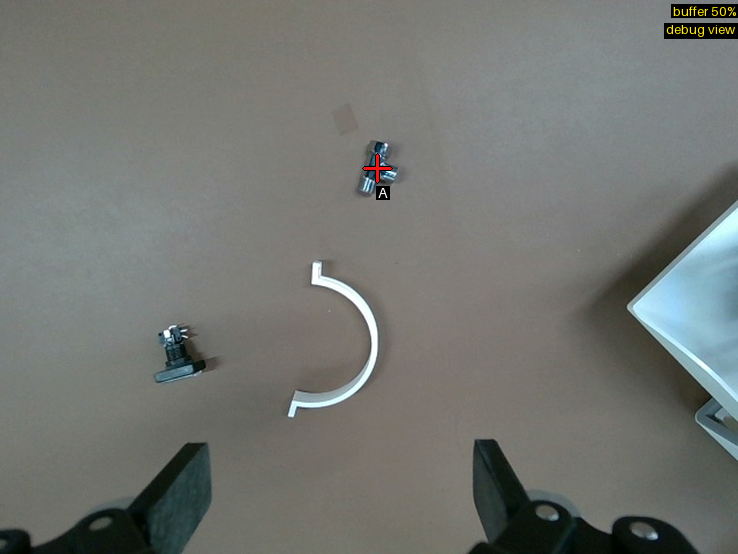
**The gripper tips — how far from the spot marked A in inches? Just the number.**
15.4

